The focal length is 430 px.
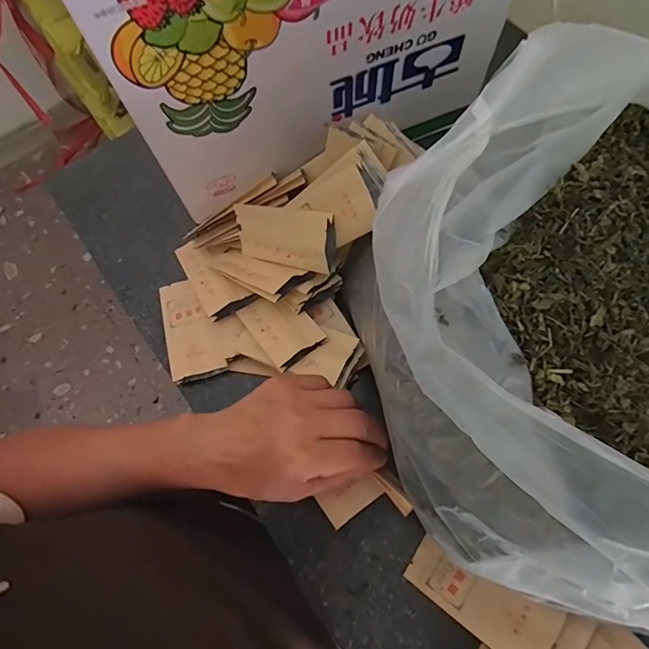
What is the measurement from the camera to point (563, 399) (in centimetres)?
25.3

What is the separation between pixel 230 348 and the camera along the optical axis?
40.2 cm

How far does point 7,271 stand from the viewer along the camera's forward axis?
1.356 m

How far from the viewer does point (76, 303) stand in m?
1.302

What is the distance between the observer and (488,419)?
224 mm

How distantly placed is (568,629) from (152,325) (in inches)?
16.37

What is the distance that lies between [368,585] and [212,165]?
402 mm

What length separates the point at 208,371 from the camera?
405 mm

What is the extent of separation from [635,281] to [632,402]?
0.071 meters

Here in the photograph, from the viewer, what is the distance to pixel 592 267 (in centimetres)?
24.9

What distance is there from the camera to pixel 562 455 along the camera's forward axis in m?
0.210

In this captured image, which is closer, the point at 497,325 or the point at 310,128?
the point at 497,325

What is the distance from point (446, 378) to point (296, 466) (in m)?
0.113

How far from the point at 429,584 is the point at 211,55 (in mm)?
431

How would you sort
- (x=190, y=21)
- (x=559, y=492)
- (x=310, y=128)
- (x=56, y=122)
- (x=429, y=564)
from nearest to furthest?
(x=559, y=492)
(x=190, y=21)
(x=429, y=564)
(x=310, y=128)
(x=56, y=122)

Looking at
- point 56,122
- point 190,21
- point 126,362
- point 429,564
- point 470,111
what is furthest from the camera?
point 56,122

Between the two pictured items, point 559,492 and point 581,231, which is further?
point 581,231

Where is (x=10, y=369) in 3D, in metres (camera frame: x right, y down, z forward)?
(-0.920, 0.131, 1.251)

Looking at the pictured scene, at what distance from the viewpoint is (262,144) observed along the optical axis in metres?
0.423

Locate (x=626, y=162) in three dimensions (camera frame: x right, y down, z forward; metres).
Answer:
(0.191, -0.102, 0.269)

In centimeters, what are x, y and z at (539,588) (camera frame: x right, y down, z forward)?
(12.0, 14.7, 23.7)

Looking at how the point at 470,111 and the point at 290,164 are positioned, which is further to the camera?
the point at 290,164

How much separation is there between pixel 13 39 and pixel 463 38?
1.478 metres
